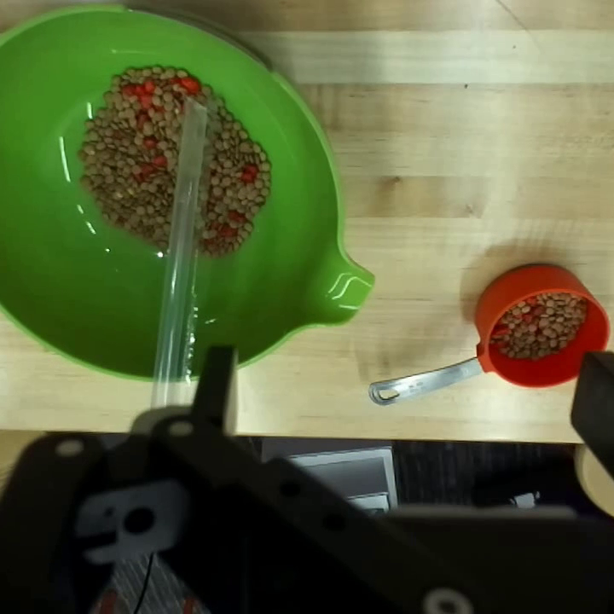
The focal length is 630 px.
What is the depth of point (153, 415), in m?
0.12
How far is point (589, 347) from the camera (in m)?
0.40
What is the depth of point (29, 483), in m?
0.10
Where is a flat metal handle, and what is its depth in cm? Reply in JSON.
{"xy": [430, 381], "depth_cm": 40.5}
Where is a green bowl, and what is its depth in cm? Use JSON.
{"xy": [20, 230], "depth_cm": 33.8}
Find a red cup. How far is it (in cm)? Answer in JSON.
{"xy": [549, 372], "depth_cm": 40.6}
